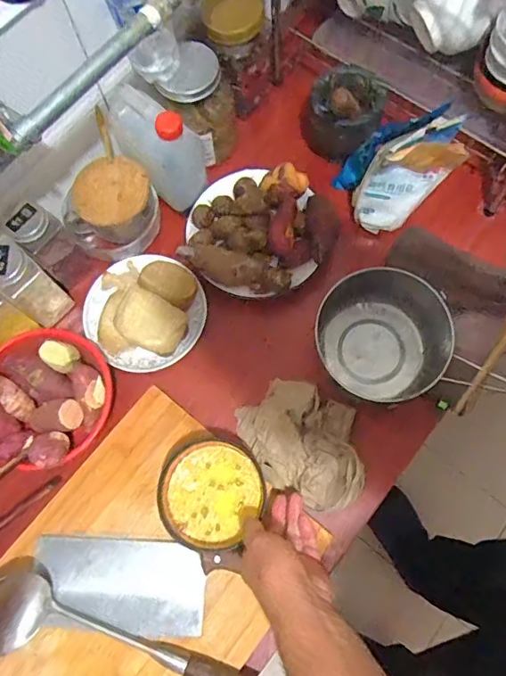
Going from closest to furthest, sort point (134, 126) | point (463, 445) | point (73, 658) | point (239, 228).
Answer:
point (73, 658) → point (134, 126) → point (239, 228) → point (463, 445)

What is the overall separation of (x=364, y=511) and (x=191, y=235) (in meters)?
0.448

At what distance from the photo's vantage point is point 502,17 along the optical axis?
26.95 inches

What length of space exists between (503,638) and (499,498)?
0.538 metres

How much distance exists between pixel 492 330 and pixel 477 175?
24.2cm

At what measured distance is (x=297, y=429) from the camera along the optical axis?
650 millimetres

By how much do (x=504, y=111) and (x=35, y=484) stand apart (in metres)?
0.850

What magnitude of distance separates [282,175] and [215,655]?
612mm

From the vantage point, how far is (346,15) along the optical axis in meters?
0.818

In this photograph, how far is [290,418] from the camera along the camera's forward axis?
0.655 metres

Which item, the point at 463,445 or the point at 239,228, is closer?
the point at 239,228

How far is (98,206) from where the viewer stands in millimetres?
695

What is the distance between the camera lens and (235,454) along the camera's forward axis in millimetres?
627

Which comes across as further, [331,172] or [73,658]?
[331,172]

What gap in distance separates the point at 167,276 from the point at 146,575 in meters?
0.373

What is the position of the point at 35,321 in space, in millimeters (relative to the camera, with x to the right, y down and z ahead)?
(-306, -23, 723)

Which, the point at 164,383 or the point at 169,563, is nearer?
the point at 169,563

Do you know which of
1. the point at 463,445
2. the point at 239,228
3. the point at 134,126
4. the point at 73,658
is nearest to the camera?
the point at 73,658

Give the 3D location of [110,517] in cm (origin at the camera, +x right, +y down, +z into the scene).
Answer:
(-17.8, 22.3, 64.0)

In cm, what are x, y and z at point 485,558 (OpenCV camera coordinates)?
(41.3, 39.2, 91.4)

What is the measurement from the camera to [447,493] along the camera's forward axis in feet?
4.341

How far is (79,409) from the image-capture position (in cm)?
66.7

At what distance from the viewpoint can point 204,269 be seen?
2.342 feet
